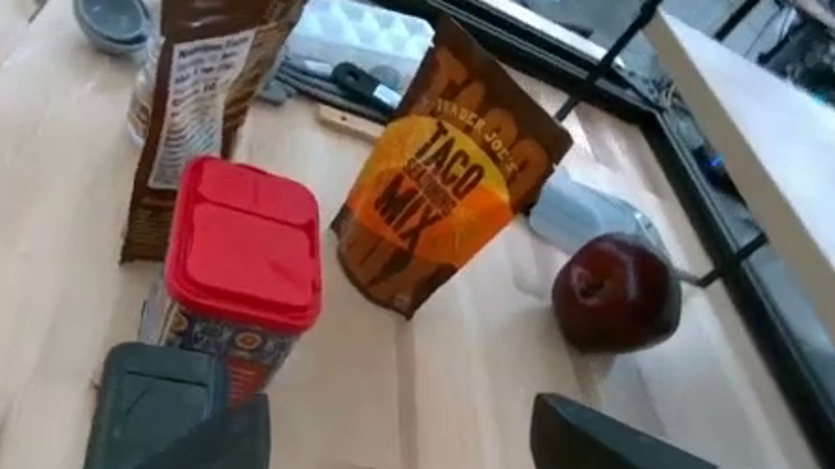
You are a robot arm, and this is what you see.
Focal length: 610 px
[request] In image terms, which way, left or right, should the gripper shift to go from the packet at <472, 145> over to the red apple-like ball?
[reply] right
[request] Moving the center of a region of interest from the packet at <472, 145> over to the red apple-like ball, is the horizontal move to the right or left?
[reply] right
